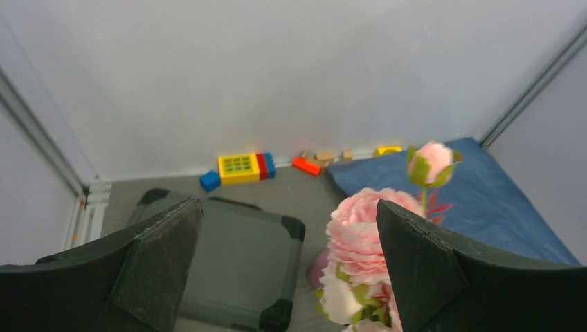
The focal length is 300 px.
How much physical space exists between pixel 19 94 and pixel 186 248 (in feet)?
1.956

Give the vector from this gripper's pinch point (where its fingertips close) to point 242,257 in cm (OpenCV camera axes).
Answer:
(-8.9, 14.6, 39.2)

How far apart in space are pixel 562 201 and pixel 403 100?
0.516 m

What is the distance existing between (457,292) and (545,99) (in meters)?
1.005

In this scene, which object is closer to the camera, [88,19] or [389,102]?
[88,19]

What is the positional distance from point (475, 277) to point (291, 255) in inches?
20.00

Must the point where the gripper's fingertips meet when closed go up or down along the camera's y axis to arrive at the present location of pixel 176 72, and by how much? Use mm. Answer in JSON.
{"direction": "up", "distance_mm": 197}

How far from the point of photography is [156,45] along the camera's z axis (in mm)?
514

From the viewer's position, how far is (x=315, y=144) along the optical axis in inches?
32.17

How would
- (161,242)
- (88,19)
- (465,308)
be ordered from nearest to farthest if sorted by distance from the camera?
(465,308) < (161,242) < (88,19)

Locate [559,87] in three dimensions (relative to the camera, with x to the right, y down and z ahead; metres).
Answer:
(0.699, -0.209, 0.779)

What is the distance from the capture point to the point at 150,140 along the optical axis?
2.197 feet

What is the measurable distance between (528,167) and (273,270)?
824mm

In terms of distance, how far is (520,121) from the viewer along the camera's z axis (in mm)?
881

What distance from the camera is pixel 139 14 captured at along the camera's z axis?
1.543ft

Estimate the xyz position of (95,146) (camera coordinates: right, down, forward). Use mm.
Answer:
(-433, -43, 648)

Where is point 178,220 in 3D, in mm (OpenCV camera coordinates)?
(-46, 21, 119)

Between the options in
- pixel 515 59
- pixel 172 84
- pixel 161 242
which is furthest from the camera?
pixel 515 59

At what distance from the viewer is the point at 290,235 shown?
57.8 cm

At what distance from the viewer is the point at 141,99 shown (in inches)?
23.06

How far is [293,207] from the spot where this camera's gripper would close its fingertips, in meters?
0.596

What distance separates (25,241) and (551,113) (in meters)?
1.234

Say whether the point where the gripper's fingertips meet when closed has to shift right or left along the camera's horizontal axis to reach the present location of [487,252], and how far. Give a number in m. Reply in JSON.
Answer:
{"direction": "right", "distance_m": 0.055}

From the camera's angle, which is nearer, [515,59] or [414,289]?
[414,289]

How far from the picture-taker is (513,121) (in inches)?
35.58

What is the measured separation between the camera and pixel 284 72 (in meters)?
0.618
